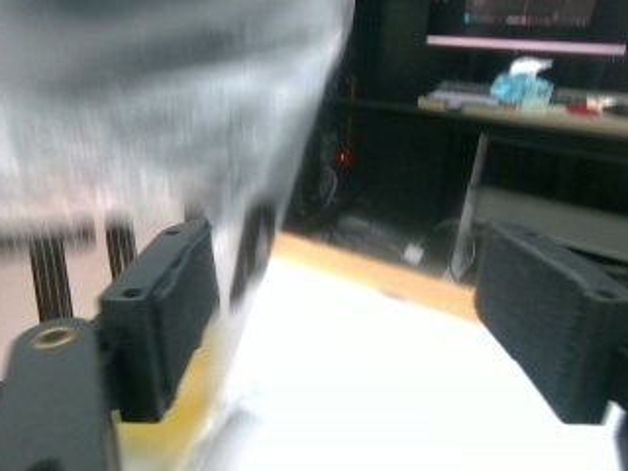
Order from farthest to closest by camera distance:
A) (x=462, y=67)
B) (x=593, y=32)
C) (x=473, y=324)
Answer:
(x=462, y=67) > (x=593, y=32) > (x=473, y=324)

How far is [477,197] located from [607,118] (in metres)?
0.601

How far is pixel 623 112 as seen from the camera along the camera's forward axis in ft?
3.554

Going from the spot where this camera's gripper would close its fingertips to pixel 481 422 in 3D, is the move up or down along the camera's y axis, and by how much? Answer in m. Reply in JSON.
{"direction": "down", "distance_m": 0.132}

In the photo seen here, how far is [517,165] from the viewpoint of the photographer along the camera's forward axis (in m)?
1.546

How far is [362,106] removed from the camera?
1124mm

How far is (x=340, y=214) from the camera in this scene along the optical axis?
2181 millimetres

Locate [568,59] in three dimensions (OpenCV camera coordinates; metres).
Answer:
(0.797, -0.552, 1.334)

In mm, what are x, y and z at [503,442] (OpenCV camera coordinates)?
(134, 147, 301)

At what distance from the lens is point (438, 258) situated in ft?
6.070

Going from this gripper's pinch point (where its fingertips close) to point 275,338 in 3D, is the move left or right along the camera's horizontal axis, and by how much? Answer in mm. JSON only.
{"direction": "left", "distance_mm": 44}

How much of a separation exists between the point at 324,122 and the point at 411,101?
16.33 inches

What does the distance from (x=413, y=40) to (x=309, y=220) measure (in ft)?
3.062

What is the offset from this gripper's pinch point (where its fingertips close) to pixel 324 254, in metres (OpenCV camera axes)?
(0.007, 0.019, 0.469)

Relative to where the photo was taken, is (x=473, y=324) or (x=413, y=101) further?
(x=413, y=101)

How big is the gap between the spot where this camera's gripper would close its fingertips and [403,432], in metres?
0.238

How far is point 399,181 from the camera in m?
1.962

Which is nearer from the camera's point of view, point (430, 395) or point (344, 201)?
point (430, 395)

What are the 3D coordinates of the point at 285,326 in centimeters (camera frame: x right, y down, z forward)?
(-2.8, 8.9, 41.7)

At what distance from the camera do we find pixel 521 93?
3.848ft

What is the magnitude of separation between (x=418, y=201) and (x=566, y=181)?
569 millimetres

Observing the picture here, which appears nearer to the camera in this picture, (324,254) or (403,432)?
(403,432)

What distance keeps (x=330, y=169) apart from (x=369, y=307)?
1698mm

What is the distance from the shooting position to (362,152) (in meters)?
2.109

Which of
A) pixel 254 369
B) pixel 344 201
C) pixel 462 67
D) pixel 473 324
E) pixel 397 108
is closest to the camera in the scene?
pixel 254 369

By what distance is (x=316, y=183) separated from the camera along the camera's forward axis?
6.760 ft

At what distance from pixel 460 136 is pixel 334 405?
1.574 m
